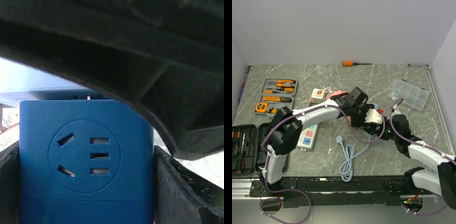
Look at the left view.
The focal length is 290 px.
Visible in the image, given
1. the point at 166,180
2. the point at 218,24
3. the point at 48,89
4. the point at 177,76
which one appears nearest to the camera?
the point at 218,24

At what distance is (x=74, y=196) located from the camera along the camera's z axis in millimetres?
117

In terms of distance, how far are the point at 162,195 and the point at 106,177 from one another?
0.93 inches

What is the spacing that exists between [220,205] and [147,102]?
0.033 m

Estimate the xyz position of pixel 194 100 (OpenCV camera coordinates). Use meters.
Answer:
(0.024, -0.003, 0.083)

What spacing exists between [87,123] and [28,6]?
9.1 cm

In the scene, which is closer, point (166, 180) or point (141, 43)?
point (141, 43)

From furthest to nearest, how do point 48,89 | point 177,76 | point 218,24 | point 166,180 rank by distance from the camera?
1. point 48,89
2. point 166,180
3. point 177,76
4. point 218,24

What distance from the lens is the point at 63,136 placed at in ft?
0.400

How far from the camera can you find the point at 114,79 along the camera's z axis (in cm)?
5.5

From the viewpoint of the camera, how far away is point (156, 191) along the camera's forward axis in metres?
0.126

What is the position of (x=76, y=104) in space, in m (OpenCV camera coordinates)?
(-0.015, -0.003, 0.124)

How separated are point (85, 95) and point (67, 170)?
0.115ft

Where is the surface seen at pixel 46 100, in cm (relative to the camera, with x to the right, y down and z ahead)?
(-3.2, -0.6, 13.8)

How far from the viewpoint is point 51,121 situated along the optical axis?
124mm

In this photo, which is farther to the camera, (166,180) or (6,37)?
(166,180)

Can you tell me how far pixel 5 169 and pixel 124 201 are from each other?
4.9 centimetres

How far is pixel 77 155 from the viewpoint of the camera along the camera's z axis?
0.394ft

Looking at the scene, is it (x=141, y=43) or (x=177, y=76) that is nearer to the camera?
(x=141, y=43)

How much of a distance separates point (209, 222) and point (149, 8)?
0.053 meters

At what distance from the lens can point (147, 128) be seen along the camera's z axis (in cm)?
12.3

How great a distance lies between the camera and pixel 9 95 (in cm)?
14.0

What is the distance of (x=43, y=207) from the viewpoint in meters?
0.116
